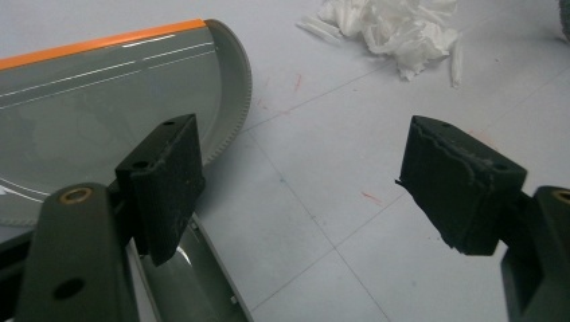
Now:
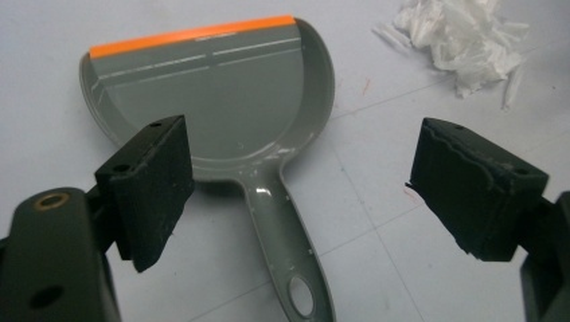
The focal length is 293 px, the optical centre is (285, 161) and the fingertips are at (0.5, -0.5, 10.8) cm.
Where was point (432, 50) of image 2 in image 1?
[364, 35]
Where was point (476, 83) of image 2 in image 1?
[419, 64]
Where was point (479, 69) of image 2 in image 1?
[417, 45]
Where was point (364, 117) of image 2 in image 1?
[301, 115]
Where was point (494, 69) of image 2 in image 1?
[432, 44]
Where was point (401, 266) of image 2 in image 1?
[377, 291]
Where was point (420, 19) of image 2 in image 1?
[345, 7]
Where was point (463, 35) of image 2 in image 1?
[392, 13]
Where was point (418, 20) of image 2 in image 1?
[344, 9]
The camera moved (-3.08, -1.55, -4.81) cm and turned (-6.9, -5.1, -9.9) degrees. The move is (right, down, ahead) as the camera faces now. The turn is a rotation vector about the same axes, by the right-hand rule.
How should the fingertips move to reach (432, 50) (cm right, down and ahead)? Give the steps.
Same point in image 1: (364, 35)
Lens distortion: small
Corrected for the turn = (364, 35) rotated by (6.9, 5.1, 9.9) degrees = (424, 6)
Parallax in y = 6 − 50 = -44 px
Pixels from centre = 6 − 161 = -155 px
Depth = (focal length × move down − pixels from centre × move ahead) ÷ parallax = (293 × (-1.55) − (-155) × (-4.81)) ÷ (-44) = (-454.15 − 745.55) ÷ (-44) = -1199.7 ÷ (-44) = 27.3 cm
Right of the camera ≈ 13.8 cm
Down from the camera ≈ -10.5 cm
From the fingertips = (right, down, depth) − fingertips = (13.8, -10.5, 27.3) − (0.5, -0.5, 10.8) = (13.3, -10.0, 16.5) cm
Between the fingers? no
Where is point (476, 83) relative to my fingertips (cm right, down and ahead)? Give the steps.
Same point in image 1: (419, 64)
Lens distortion: small
Corrected for the turn = (419, 64) rotated by (6.9, 5.1, 9.9) degrees = (479, 47)
Parallax in y = 47 − 83 = -36 px
Pixels from centre = 47 − 161 = -114 px
Depth = (focal length × move down − pixels from centre × move ahead) ÷ parallax = (293 × (-1.55) − (-114) × (-4.81)) ÷ (-36) = (-454.15 − 548.34) ÷ (-36) = -1002.49 ÷ (-36) = 27.8 cm
Right of the camera ≈ 18.4 cm
Down from the camera ≈ -7.5 cm
From the fingertips = (right, down, depth) − fingertips = (18.4, -7.5, 27.8) − (0.5, -0.5, 10.8) = (17.9, -7.0, 17.0) cm
Between the fingers? no
